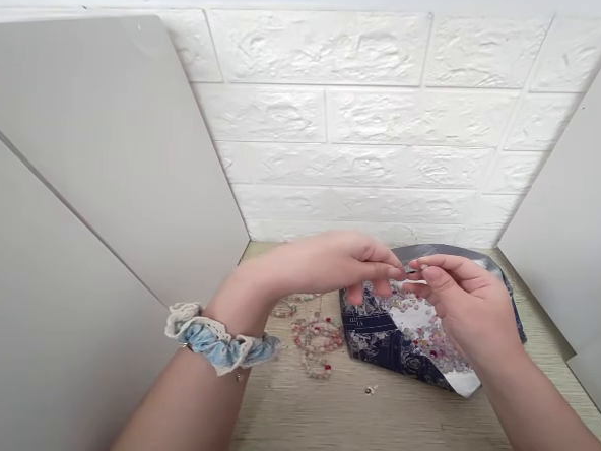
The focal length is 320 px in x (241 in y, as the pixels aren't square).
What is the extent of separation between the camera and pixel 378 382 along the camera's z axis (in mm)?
297

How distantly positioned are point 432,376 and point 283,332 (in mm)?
171

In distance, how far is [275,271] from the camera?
19.9 cm

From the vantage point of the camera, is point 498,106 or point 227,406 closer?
point 227,406

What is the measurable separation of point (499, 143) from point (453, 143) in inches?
2.07

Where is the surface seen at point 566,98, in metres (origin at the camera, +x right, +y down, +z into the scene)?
(0.267, -0.170, 0.306)

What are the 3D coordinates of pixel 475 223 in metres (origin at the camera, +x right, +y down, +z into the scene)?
(0.256, -0.004, 0.444)

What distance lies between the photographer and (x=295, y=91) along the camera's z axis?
1.167 ft

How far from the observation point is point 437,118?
0.346m

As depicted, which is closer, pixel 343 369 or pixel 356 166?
pixel 343 369

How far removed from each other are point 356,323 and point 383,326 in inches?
1.36

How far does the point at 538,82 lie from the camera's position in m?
0.302

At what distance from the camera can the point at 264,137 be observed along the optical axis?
0.399m

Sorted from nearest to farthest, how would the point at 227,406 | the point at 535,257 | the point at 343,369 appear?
the point at 227,406
the point at 343,369
the point at 535,257

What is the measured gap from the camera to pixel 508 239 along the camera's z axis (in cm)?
42.2

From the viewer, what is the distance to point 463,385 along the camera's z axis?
0.853ft

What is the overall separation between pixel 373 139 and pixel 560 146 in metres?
0.201

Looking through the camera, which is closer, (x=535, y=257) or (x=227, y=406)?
(x=227, y=406)

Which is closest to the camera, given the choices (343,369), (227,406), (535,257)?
(227,406)

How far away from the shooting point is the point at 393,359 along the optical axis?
301 millimetres

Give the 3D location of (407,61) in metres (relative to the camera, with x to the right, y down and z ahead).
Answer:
(0.103, -0.204, 0.313)

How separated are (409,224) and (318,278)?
30.8 centimetres

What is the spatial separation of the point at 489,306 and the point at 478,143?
10.26 inches
